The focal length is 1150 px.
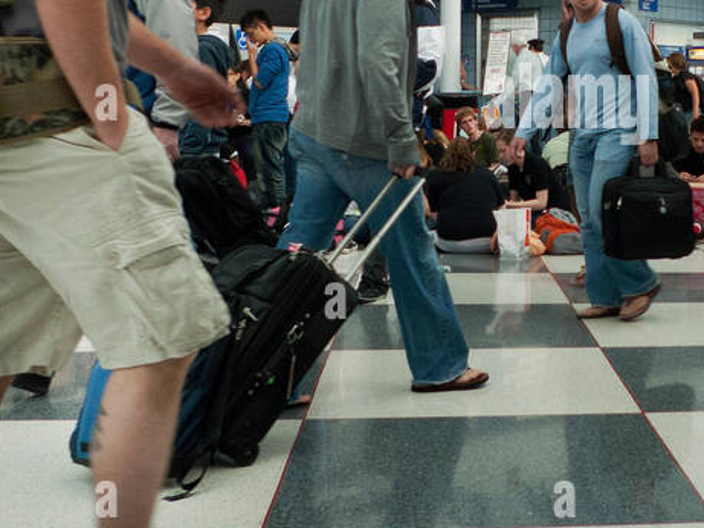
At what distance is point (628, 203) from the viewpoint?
15.7 feet

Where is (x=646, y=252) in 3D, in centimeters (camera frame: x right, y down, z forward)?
(126, -4, 483)

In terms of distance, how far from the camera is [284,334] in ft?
9.89

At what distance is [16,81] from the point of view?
1.68m

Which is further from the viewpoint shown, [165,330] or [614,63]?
[614,63]

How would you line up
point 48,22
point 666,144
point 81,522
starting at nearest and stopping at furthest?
1. point 48,22
2. point 81,522
3. point 666,144

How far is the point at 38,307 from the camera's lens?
1.91 meters

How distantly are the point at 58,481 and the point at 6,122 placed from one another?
153 cm

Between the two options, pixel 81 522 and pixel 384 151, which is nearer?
pixel 81 522

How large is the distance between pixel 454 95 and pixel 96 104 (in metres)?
9.84

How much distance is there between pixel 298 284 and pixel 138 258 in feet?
4.28

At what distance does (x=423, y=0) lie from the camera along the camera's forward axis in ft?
13.3

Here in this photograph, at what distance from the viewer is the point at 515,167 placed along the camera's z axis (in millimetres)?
8733

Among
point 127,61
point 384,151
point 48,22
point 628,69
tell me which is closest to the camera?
point 48,22

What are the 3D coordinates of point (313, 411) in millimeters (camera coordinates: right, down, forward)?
(-103, 446, 3651)

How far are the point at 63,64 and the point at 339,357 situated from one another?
287 centimetres

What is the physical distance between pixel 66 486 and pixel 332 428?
768 mm

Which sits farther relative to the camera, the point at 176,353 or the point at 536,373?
the point at 536,373

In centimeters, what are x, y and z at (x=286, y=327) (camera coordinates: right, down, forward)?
(-15, 16, 301)

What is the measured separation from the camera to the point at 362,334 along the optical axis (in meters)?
4.93

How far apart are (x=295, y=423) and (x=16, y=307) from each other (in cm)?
171

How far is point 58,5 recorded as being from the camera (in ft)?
5.46

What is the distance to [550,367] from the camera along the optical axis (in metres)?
4.19
